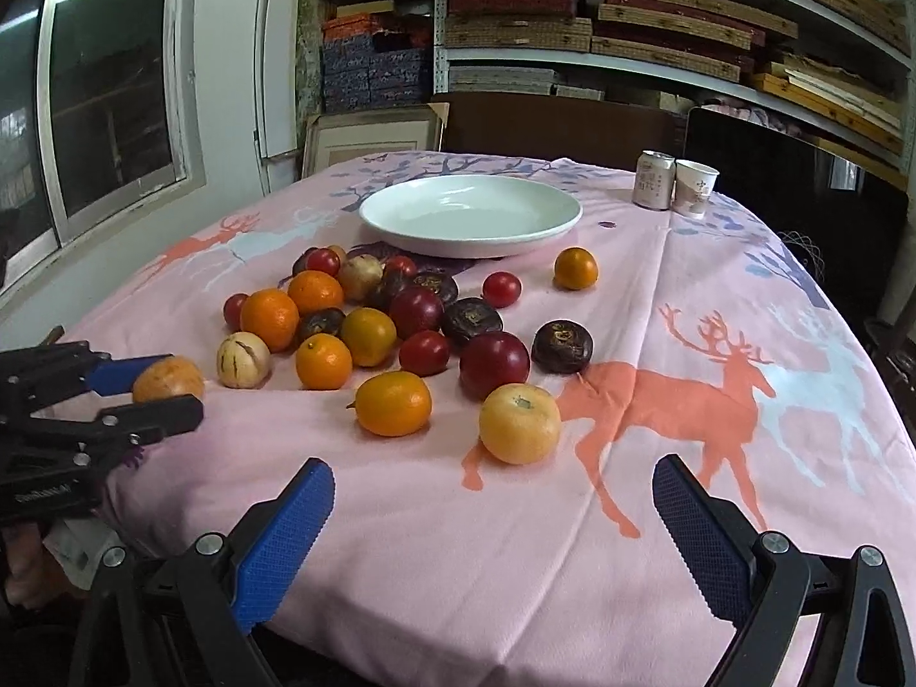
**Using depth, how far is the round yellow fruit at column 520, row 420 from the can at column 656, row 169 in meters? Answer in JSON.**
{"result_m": 0.525}

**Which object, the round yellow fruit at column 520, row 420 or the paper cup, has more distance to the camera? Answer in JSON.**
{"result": "paper cup"}

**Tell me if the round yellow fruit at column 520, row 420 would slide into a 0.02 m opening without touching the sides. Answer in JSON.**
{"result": false}

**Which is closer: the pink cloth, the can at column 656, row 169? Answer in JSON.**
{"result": "pink cloth"}

